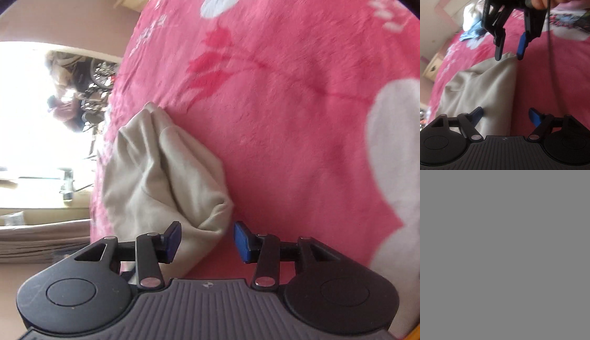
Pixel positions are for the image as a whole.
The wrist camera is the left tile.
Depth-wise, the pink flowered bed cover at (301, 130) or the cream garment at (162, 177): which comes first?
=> pink flowered bed cover
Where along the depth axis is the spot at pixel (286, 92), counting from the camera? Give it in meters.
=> 0.135
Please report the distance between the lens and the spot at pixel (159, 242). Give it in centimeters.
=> 8.8
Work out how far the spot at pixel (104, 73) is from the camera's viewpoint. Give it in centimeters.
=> 154.4
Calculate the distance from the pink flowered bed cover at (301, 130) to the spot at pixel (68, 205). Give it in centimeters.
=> 232.7
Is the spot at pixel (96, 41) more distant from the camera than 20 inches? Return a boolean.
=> true
